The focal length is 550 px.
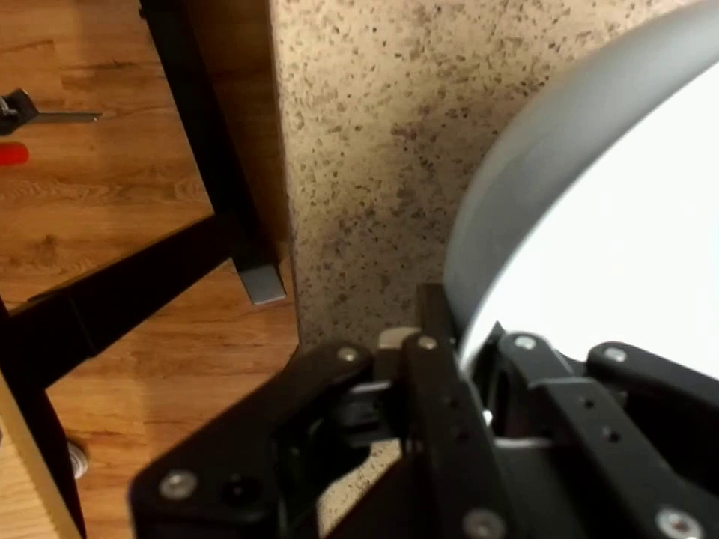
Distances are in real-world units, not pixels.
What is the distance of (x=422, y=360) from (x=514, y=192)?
4.5 cm

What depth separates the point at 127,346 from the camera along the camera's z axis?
4.451ft

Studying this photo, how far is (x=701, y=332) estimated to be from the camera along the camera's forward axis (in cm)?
21.2

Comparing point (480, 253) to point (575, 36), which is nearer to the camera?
point (480, 253)

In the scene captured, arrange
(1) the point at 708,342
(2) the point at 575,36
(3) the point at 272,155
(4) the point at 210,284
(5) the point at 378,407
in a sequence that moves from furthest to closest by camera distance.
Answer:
(4) the point at 210,284 → (3) the point at 272,155 → (2) the point at 575,36 → (1) the point at 708,342 → (5) the point at 378,407

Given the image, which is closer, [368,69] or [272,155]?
[368,69]

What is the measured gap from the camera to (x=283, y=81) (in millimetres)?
282

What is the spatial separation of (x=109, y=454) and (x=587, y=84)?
1609mm

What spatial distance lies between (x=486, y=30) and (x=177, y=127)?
3.390ft

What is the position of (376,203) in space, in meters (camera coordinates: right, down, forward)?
(0.009, -0.035, 0.292)

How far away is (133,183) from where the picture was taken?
4.009 ft

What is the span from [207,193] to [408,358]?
45.68 inches

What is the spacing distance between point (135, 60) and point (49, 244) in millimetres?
486

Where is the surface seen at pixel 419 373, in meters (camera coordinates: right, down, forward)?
(0.012, 0.021, 0.111)

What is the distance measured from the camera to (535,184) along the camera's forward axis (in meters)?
0.121

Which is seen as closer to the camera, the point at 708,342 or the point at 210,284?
the point at 708,342

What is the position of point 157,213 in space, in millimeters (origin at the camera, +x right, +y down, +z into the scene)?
(-457, -126, 1237)

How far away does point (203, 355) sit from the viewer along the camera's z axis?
52.50 inches

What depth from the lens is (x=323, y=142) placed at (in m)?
0.288

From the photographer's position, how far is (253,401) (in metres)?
0.105

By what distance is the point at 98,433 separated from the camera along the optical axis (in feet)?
4.757

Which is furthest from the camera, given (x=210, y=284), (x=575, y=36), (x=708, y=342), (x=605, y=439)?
(x=210, y=284)

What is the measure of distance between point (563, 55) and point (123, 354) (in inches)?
52.70
